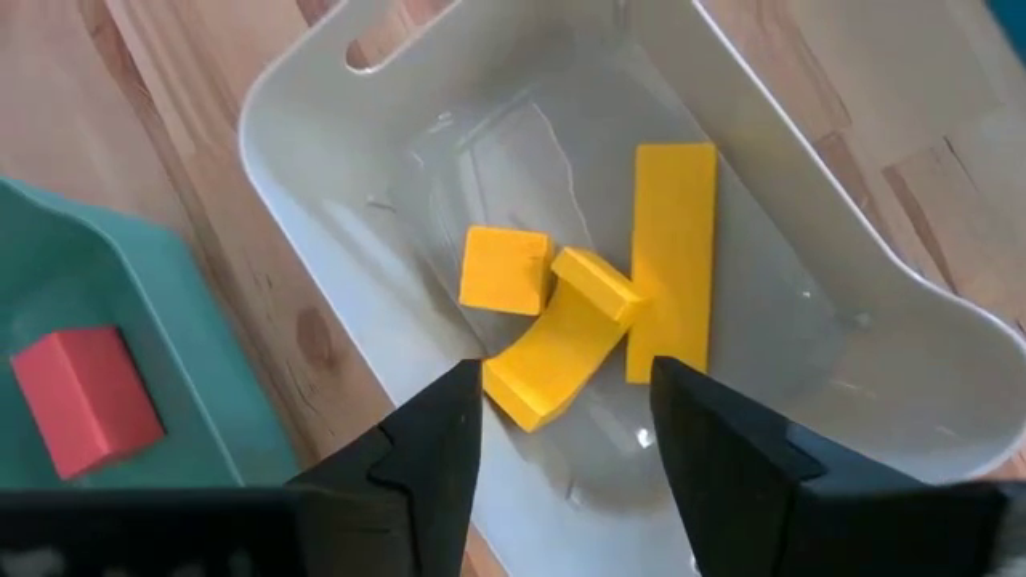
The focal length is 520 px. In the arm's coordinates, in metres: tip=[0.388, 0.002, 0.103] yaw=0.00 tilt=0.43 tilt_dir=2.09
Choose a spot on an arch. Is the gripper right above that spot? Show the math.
Arch: pixel (545, 372)
Spot straight below the gripper: (602, 343)
Offset right in the picture ≈ -0.020 m
Offset up in the picture ≈ -0.011 m
Picture right, in the arm's axes = (cos(yaw), sin(yaw)) = (cos(0.00), sin(0.00)) = (1.000, 0.000)
Picture up, in the arm's axes = (-sin(yaw), cos(yaw)) = (0.000, 1.000)
Move = offset right × picture right + offset up × picture up = -0.020 × (1.000, 0.000) + (-0.011) × (0.000, 1.000) = (-0.020, -0.011) m
Goal = tip + move = (0.388, 0.002) + (-0.020, -0.011) = (0.368, -0.009) m
Length of the move = √((-0.020)² + (-0.011)²) = 0.023 m
Lined up (within 0.02 m)? 0.023 ≥ 0.02, so no
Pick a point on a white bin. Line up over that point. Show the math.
White bin: pixel (321, 177)
Spot straight below the gripper: (602, 343)
Offset right in the picture ≈ -0.097 m
Offset up in the picture ≈ 0.060 m
Picture right, in the arm's axes = (cos(yaw), sin(yaw)) = (cos(0.00), sin(0.00)) = (1.000, 0.000)
Picture up, in the arm's axes = (-sin(yaw), cos(yaw)) = (0.000, 1.000)
Move = offset right × picture right + offset up × picture up = -0.097 × (1.000, 0.000) + 0.060 × (0.000, 1.000) = (-0.097, 0.060) m
Goal = tip + move = (0.388, 0.002) + (-0.097, 0.060) = (0.291, 0.062) m
Length of the move = √((-0.097)² + 0.060²) = 0.114 m
Lined up before moving (within 0.02 m)? 0.114 ≥ 0.02, so no
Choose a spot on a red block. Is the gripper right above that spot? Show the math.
Red block: pixel (88, 399)
Spot straight below the gripper: (602, 343)
Offset right in the picture ≈ -0.224 m
Offset up in the picture ≈ -0.029 m
Picture right, in the arm's axes = (cos(yaw), sin(yaw)) = (cos(0.00), sin(0.00)) = (1.000, 0.000)
Picture up, in the arm's axes = (-sin(yaw), cos(yaw)) = (0.000, 1.000)
Move = offset right × picture right + offset up × picture up = -0.224 × (1.000, 0.000) + (-0.029) × (0.000, 1.000) = (-0.224, -0.029) m
Goal = tip + move = (0.388, 0.002) + (-0.224, -0.029) = (0.164, -0.027) m
Length of the move = √((-0.224)² + (-0.029)²) = 0.226 m
Lined up (within 0.02 m)? 0.226 ≥ 0.02, so no
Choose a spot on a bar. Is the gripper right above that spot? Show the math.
Bar: pixel (674, 255)
Spot straight below the gripper: (602, 343)
Offset right in the picture ≈ 0.026 m
Offset up in the picture ≈ 0.032 m
Picture right, in the arm's axes = (cos(yaw), sin(yaw)) = (cos(0.00), sin(0.00)) = (1.000, 0.000)
Picture up, in the arm's axes = (-sin(yaw), cos(yaw)) = (0.000, 1.000)
Move = offset right × picture right + offset up × picture up = 0.026 × (1.000, 0.000) + 0.032 × (0.000, 1.000) = (0.026, 0.032) m
Goal = tip + move = (0.388, 0.002) + (0.026, 0.032) = (0.414, 0.034) m
Length of the move = √(0.026² + 0.032²) = 0.041 m
Lined up (within 0.02 m)? 0.041 ≥ 0.02, so no
